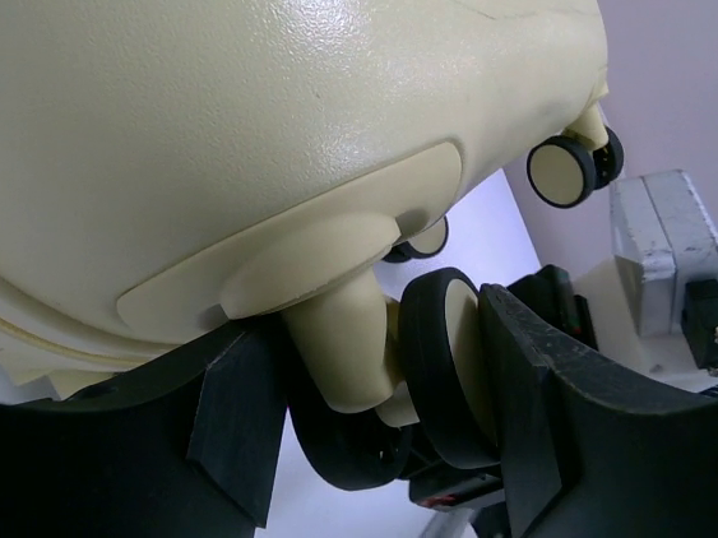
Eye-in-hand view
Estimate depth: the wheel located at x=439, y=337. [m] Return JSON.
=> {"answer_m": 0.120}
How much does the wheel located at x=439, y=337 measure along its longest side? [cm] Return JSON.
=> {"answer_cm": 4.9}
